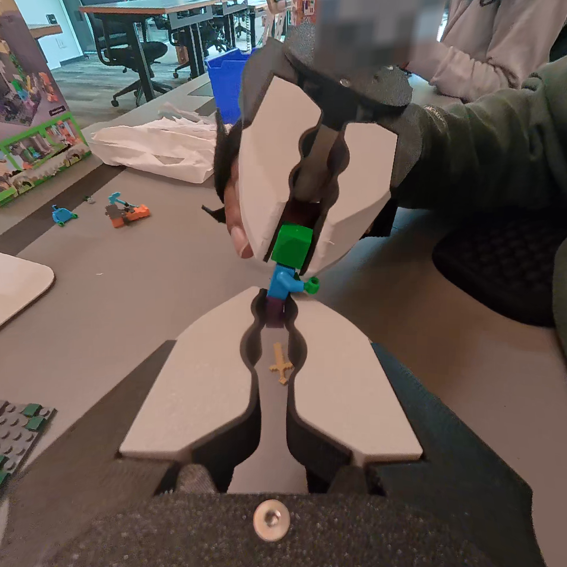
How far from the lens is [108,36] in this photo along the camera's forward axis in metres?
2.895

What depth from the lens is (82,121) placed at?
3.024 metres

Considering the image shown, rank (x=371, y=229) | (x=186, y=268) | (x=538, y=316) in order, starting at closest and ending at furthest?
(x=371, y=229) → (x=538, y=316) → (x=186, y=268)

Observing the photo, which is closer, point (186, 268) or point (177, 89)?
point (186, 268)

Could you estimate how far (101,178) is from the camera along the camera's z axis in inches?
17.77

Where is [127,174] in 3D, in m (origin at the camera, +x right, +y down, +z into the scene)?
(-0.233, -0.157, 0.460)

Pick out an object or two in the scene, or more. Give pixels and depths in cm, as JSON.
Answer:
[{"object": "table", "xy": [151, 296], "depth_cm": 27.1}]

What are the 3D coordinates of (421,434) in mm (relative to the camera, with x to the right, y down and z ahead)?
(31, 35, 65)

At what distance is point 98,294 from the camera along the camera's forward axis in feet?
0.893

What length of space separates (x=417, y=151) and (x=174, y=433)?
161 mm

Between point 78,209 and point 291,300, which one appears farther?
point 78,209

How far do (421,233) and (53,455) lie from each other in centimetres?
35.8

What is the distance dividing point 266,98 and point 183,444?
0.459 feet

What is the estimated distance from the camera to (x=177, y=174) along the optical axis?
0.424 m

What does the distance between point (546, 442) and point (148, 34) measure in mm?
5402

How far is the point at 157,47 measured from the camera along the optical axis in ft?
10.180

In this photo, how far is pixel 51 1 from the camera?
4638 millimetres

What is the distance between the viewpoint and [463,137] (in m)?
0.284
